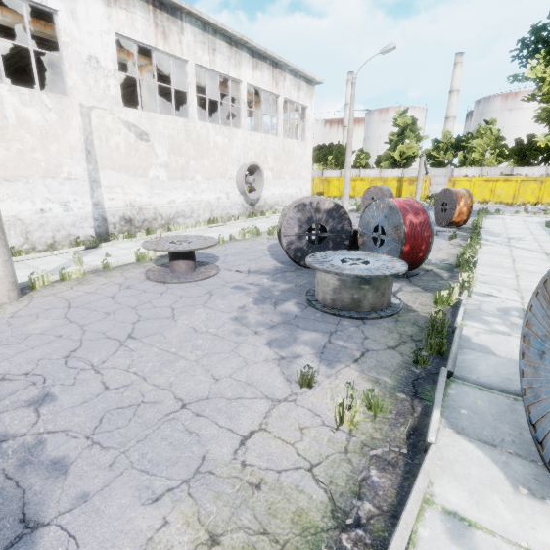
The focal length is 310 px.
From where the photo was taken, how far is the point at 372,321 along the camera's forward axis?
19.8 feet

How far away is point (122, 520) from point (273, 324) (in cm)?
368

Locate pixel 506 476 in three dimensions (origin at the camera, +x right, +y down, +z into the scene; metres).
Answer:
(2.10, 1.82, 3.00)

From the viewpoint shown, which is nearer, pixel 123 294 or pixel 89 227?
pixel 123 294

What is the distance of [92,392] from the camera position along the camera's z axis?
12.9ft

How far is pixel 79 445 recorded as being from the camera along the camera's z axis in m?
3.16

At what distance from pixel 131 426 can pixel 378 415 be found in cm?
273

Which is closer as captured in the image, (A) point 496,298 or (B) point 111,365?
(B) point 111,365

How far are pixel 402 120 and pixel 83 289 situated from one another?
46.2 metres

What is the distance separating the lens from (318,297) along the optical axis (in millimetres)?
6786

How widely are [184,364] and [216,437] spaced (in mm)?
1489

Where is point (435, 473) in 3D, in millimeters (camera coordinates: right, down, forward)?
(1474, 1815, 3000)

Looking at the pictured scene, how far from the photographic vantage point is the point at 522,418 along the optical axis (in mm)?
3701

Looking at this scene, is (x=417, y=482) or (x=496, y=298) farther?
(x=496, y=298)

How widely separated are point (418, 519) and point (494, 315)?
5061 millimetres

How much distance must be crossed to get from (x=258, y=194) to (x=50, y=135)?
11.6 m

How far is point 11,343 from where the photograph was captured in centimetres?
499

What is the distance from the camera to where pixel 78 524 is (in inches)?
97.0

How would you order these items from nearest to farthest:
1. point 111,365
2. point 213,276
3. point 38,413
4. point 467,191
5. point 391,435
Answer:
point 391,435 < point 38,413 < point 111,365 < point 213,276 < point 467,191

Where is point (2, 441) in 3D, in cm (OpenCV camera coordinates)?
(-281, 171, 317)

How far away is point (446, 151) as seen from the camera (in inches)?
1633

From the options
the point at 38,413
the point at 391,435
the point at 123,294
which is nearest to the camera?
the point at 391,435

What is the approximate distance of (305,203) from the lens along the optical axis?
28.4 ft
